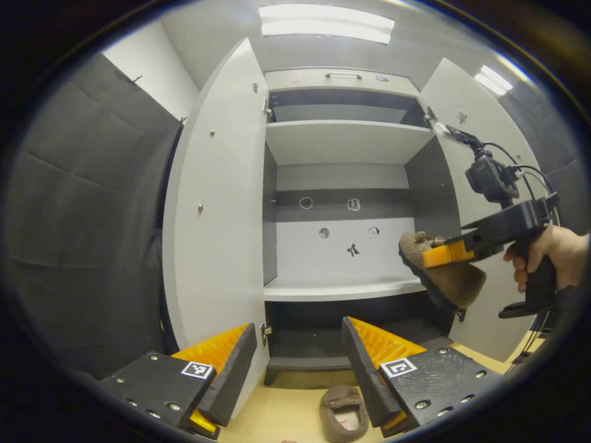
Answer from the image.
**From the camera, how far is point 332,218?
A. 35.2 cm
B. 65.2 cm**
B

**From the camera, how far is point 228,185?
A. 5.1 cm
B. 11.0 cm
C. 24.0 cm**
C

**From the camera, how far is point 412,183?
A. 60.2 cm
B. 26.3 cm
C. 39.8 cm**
A

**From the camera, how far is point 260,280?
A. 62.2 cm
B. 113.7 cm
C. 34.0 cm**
C

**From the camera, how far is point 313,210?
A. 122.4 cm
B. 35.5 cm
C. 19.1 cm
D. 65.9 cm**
D

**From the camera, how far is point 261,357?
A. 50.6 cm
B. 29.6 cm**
B

